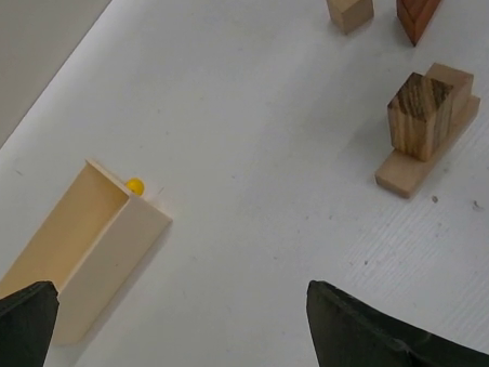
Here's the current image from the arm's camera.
Left of the end effector or right of it, where's the cube near (351, 5)?
right
How far is the cube near (351, 5) beyond where the jaws currently end, along the gripper axis in centimetres? Leave out the unit.
31.7
